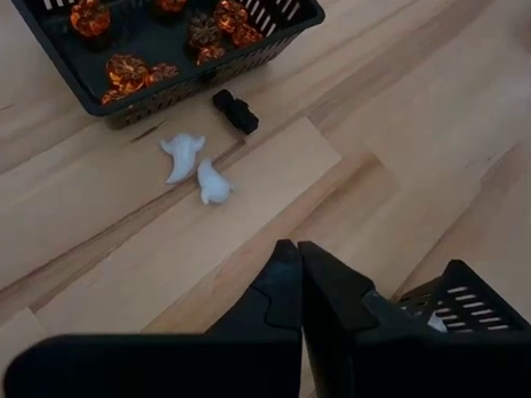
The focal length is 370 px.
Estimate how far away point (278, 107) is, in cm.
26.5
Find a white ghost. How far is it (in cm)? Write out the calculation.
Position in the image: (185, 145)
Edge pixels: (181, 133), (187, 175)
Apparent span = √((187 - 181)² + (175 - 133)²) = 42 px
True span ≈ 2.6 cm
Distance = focal length × true span / apparent span = 370 × 2.6 / 42 = 22.9 cm
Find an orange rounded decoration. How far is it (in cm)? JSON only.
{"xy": [89, 11], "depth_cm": 23.0}
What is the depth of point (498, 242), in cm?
29.3
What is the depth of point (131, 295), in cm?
19.9
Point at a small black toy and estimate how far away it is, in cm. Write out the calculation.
Position in the image: (234, 107)
Edge pixels: (219, 93), (254, 129)
Apparent span = √((254 - 219)² + (129 - 93)²) = 50 px
True span ≈ 3.3 cm
Distance = focal length × true span / apparent span = 370 × 3.3 / 50 = 24.4 cm
